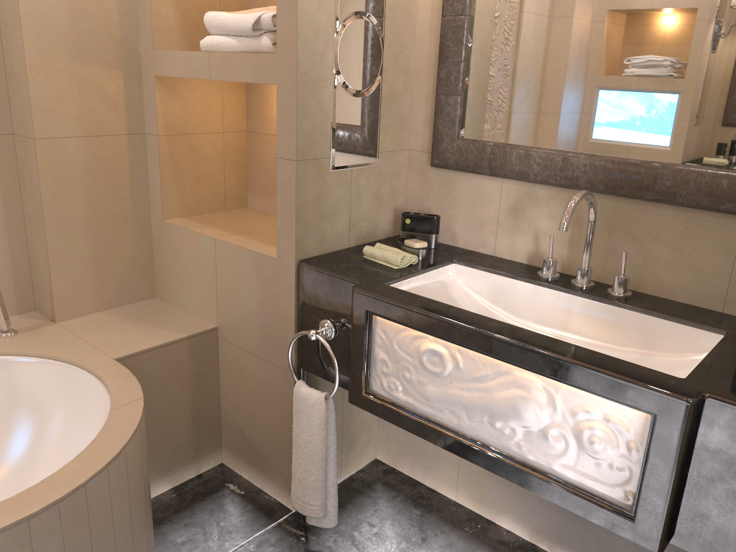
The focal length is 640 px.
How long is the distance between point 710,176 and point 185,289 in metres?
1.64

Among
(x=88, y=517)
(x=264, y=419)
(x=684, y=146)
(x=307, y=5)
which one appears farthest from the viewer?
(x=264, y=419)

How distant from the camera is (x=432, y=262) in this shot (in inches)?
72.9

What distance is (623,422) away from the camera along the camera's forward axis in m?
1.24

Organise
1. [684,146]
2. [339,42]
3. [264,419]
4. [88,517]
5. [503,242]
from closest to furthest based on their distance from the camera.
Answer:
[88,517]
[684,146]
[339,42]
[503,242]
[264,419]

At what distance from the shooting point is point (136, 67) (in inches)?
83.3

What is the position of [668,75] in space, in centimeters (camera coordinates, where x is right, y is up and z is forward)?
(71, 48, 151)

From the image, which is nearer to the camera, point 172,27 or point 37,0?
point 37,0

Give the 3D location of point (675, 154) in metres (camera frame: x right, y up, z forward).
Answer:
(0.74, 0.29, 1.54)

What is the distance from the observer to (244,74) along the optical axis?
1792 millimetres

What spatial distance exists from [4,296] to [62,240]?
0.29 m

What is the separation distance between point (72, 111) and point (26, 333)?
72 cm

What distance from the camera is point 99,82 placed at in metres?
2.03

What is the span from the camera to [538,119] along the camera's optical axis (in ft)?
5.74

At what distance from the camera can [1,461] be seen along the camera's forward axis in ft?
6.13

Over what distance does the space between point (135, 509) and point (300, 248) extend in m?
0.79

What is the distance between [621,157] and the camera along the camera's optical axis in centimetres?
162

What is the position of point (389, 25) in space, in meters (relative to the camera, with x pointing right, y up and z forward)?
(0.06, 0.74, 1.88)

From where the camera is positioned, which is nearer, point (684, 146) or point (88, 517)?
point (88, 517)

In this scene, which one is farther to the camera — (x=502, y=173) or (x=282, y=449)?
(x=282, y=449)

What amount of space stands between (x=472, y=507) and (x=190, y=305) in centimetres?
118

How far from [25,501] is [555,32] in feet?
5.41

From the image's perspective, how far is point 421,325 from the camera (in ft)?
4.90
